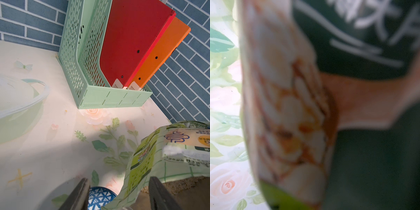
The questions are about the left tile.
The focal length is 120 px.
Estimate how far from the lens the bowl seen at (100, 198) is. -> 19.8 cm
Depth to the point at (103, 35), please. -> 41.0 cm
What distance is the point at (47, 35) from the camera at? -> 52.1 cm
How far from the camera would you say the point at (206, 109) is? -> 53.9 cm
